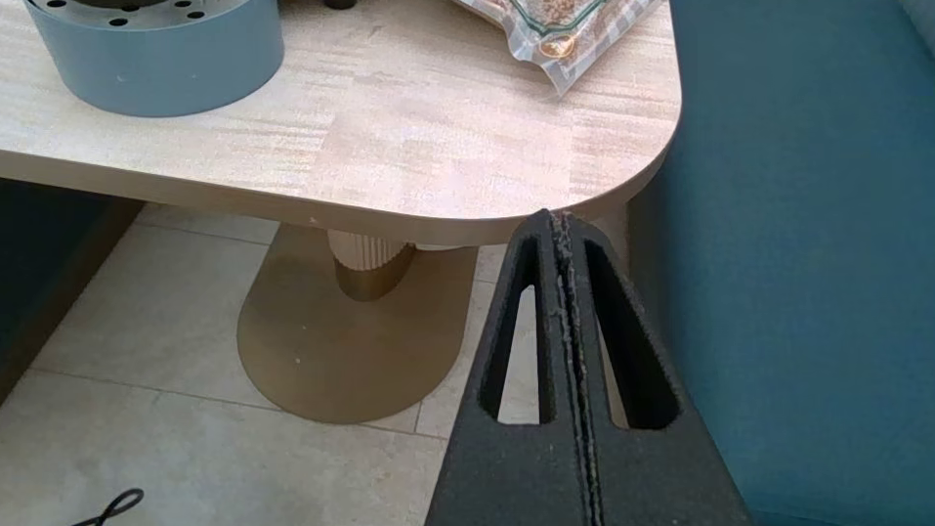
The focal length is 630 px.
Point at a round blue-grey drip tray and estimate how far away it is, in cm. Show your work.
Pixel: (171, 58)
Endpoints: (46, 44), (275, 1)
Apparent span = sqrt((275 - 46)^2 + (44 - 1)^2) = 233 px
Actual span: about 11.2 cm
Distance from the camera = focal length * actual span / apparent span = 630 * 11.2 / 233 = 30.3 cm
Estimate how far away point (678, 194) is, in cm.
79.0
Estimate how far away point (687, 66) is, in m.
0.956
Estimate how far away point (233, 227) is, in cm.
120.0
